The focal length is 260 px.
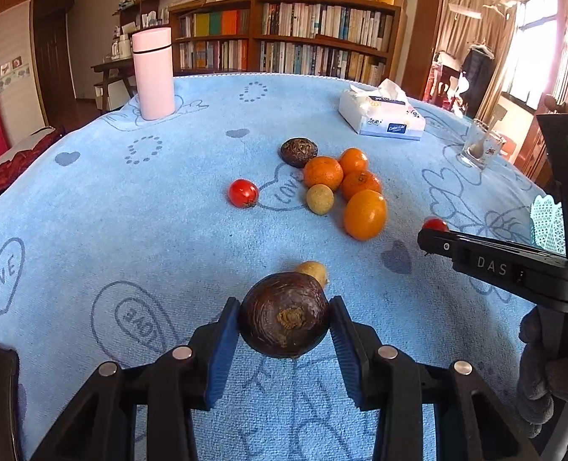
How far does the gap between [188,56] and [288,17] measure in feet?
2.902

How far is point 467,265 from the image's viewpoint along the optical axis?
0.118m

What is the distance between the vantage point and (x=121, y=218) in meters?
0.205

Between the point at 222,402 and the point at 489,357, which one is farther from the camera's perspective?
the point at 489,357

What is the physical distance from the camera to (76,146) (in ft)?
0.793

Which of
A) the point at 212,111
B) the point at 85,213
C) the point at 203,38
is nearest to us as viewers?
the point at 85,213

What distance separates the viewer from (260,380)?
0.437ft

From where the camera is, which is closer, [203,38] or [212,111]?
[212,111]

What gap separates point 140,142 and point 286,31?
4.395 ft

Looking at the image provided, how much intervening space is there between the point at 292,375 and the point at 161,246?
0.460 ft

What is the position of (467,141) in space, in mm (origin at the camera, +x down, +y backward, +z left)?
(-159, -352, -322)

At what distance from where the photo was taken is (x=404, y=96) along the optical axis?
0.368 m

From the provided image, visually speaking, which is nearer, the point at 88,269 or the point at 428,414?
the point at 428,414

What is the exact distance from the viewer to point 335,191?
0.261 metres

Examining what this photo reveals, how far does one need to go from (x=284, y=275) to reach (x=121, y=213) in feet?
0.600

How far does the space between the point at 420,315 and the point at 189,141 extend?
0.316 metres

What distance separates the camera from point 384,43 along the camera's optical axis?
0.943 metres

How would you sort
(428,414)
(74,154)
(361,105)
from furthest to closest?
1. (361,105)
2. (74,154)
3. (428,414)

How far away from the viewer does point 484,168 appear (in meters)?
0.351

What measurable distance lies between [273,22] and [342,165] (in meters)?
1.442

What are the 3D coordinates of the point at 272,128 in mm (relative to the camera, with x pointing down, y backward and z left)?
(-142, -342, 16)

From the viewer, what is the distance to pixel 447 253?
0.162 metres

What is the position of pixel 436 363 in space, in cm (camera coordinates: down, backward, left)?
(9.4, -14.3, -10.8)
